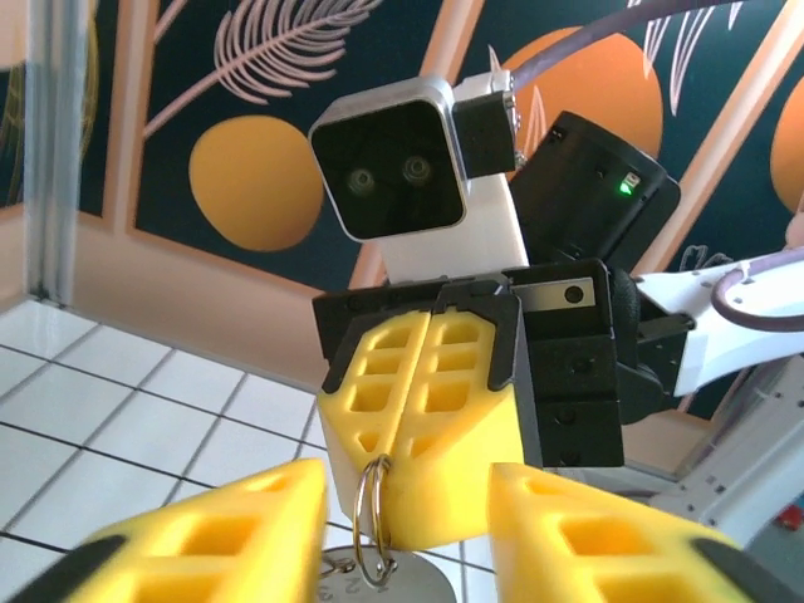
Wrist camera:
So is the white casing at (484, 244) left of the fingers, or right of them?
right
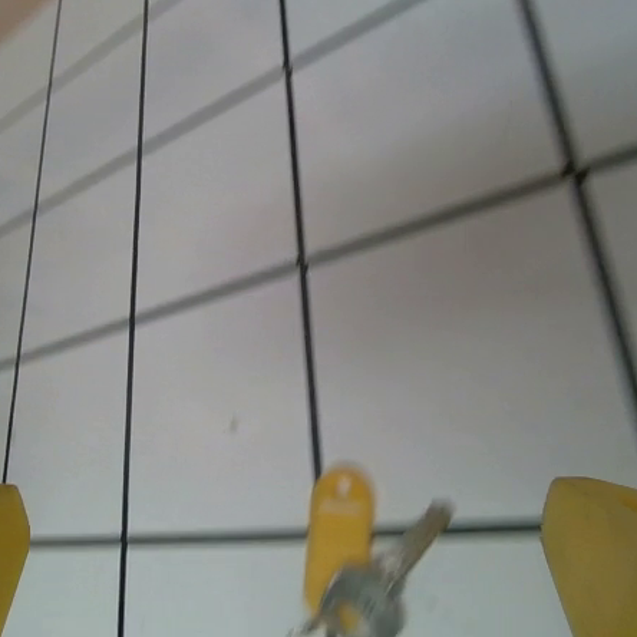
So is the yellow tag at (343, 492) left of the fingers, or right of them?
right
